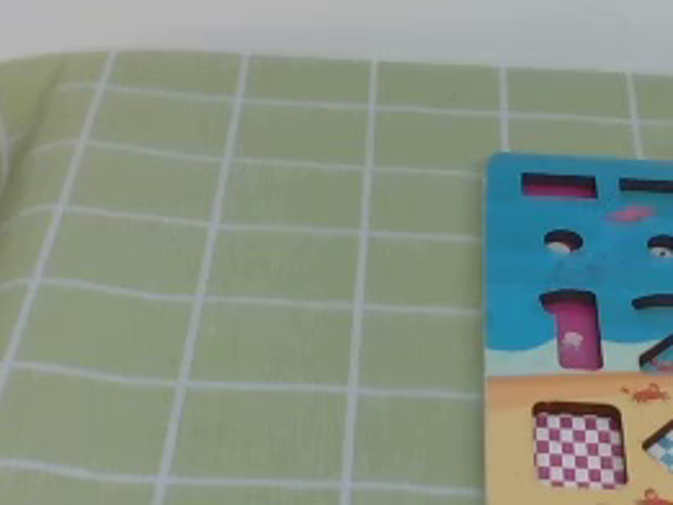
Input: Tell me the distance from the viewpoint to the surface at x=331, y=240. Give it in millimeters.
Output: 512 mm
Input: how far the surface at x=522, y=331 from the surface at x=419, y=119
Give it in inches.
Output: 5.4 in
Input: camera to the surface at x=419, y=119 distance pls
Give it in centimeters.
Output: 57.9 cm
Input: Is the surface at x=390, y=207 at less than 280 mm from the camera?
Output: no
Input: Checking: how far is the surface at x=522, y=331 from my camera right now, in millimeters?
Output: 465 mm
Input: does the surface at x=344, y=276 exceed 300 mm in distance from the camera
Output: yes
